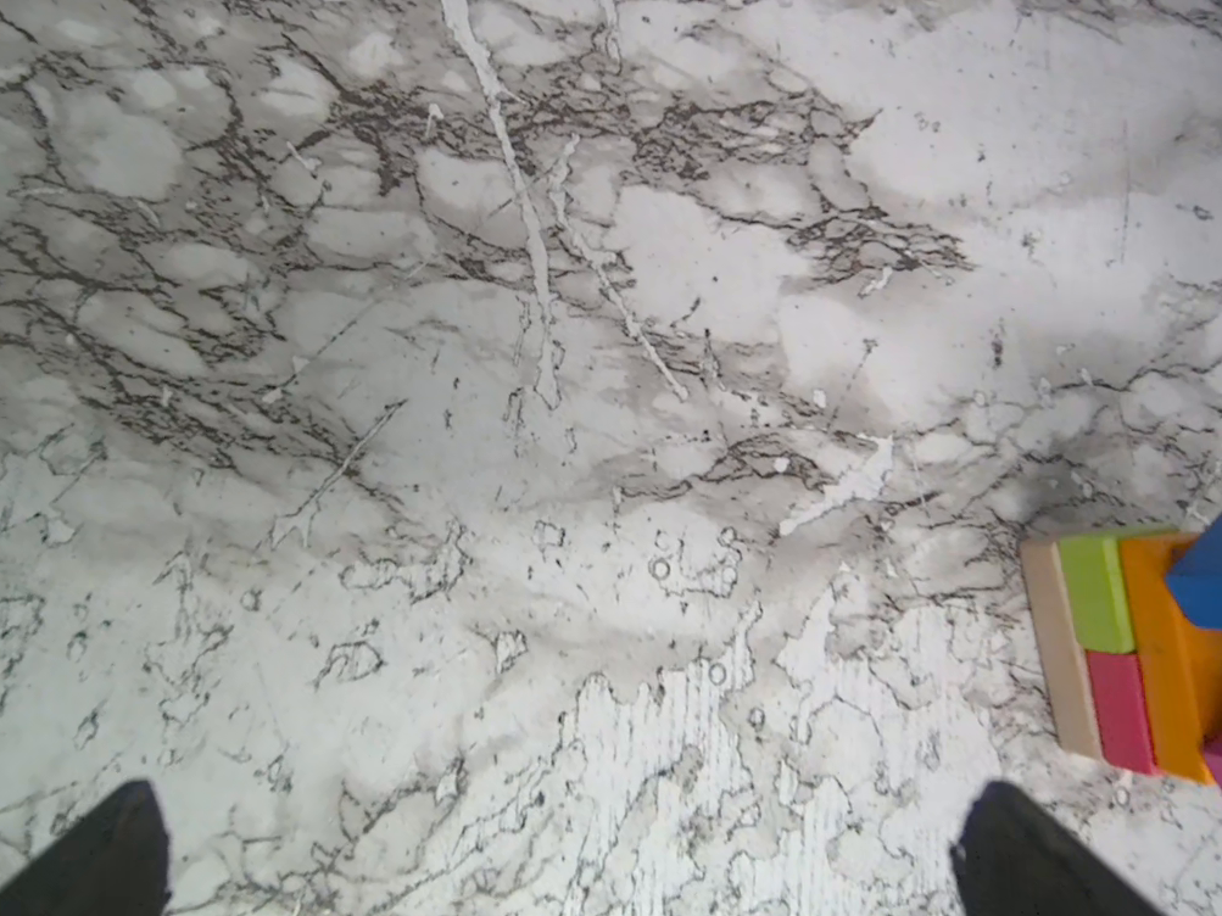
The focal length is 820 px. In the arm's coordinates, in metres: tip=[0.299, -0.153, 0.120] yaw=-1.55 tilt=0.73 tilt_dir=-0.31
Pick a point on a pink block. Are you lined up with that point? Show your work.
Pink block: pixel (1116, 675)
Going straight down, the gripper lands at: (423, 684)
Gap right in the image ≈ 0.191 m
Gap up in the image ≈ -0.002 m
Image right, in the arm's axes = (cos(yaw), sin(yaw)) = (cos(-1.55), sin(-1.55)) = (0.021, -1.000)
Image up, in the arm's axes = (-sin(yaw), cos(yaw)) = (1.000, 0.021)
Move = gap right * image right + gap up * image up = 0.191 * (0.021, -1.000) + (-0.002) * (1.000, 0.021) = (0.002, -0.191) m
Goal = tip + move = (0.299, -0.153) + (0.002, -0.191) = (0.301, -0.344) m
Distance to move = sqrt(0.002^2 + (-0.191)^2) = 0.191 m
Lined up (within 0.02 m)? 0.191 >= 0.02, so no
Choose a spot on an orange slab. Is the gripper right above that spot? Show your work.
Orange slab: pixel (1205, 665)
Going straight down, the gripper lands at: (423, 684)
Gap right in the image ≈ 0.197 m
Gap up in the image ≈ 0.002 m
Image right, in the arm's axes = (cos(yaw), sin(yaw)) = (cos(-1.55), sin(-1.55)) = (0.021, -1.000)
Image up, in the arm's axes = (-sin(yaw), cos(yaw)) = (1.000, 0.021)
Move = gap right * image right + gap up * image up = 0.197 * (0.021, -1.000) + 0.002 * (1.000, 0.021) = (0.006, -0.197) m
Goal = tip + move = (0.299, -0.153) + (0.006, -0.197) = (0.305, -0.350) m
Distance to move = sqrt(0.006^2 + (-0.197)^2) = 0.197 m
Lined up (within 0.02 m)? 0.197 >= 0.02, so no
